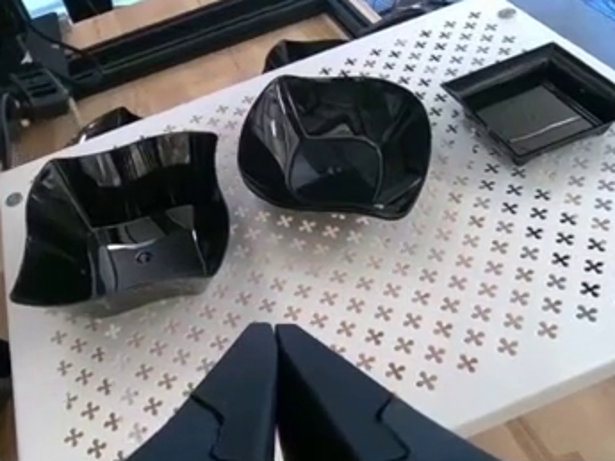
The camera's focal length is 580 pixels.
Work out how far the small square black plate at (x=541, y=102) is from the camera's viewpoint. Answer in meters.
0.272 m
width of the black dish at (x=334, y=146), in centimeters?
8.3 cm
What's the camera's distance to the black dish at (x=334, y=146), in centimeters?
26.5 cm
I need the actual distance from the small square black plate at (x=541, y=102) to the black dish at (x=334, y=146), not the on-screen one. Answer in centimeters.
10.3 cm
